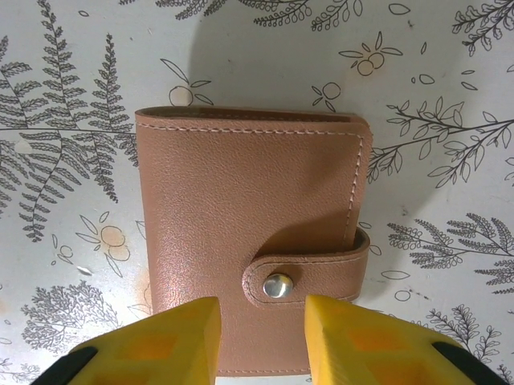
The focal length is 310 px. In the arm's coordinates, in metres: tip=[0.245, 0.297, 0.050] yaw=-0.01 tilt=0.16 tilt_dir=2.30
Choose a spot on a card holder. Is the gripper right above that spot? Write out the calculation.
Card holder: at (248, 216)
Going straight down, the gripper lands at: (265, 292)
Gap right in the picture ~ -0.005 m
Gap up in the picture ~ 0.025 m
Picture right, in the arm's axes = (cos(yaw), sin(yaw)) = (cos(-0.01), sin(-0.01)) = (1.000, -0.010)
Picture up, in the arm's axes = (-sin(yaw), cos(yaw)) = (0.010, 1.000)
Move = gap right * picture right + gap up * picture up = -0.005 * (1.000, -0.010) + 0.025 * (0.010, 1.000) = (-0.005, 0.025) m
New position = tip + move = (0.245, 0.297) + (-0.005, 0.025) = (0.240, 0.322) m
Length of the move = sqrt((-0.005)**2 + 0.025**2) = 0.025 m
Lined up (within 0.02 m)? 0.025 >= 0.02, so no
